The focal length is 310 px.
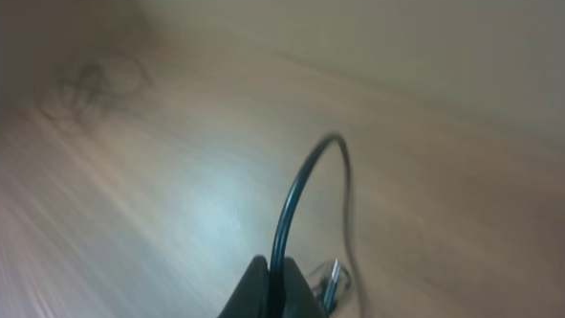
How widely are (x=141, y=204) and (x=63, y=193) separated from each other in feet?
0.51

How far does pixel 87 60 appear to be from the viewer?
0.76m

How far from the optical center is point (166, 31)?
77.3 centimetres

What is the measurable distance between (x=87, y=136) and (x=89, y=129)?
0.02 meters

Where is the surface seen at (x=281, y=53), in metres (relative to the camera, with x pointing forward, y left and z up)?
(0.580, 0.002, 0.198)

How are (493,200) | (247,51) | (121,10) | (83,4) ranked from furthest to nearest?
(121,10) → (83,4) → (247,51) → (493,200)

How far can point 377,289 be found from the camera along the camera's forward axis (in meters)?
0.33

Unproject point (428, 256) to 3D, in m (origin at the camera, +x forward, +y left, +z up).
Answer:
(0.343, -0.160, -0.106)

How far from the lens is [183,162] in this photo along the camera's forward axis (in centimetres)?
49.4

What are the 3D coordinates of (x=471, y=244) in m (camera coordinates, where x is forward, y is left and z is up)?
(0.342, -0.207, -0.094)

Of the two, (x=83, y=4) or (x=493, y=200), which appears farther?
(x=83, y=4)

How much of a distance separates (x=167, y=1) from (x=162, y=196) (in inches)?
18.97

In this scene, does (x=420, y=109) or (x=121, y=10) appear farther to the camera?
(x=121, y=10)

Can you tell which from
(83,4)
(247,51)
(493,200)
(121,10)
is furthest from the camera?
(121,10)

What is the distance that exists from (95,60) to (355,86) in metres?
0.65

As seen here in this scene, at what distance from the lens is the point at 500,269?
32.2cm

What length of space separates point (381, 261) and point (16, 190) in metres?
0.60

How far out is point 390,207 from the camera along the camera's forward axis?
38.5 centimetres

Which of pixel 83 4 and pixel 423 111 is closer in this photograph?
pixel 423 111

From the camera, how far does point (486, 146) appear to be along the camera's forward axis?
1.363 ft

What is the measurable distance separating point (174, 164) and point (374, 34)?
1.168 ft

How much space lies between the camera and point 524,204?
359 mm

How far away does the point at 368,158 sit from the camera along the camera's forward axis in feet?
1.43
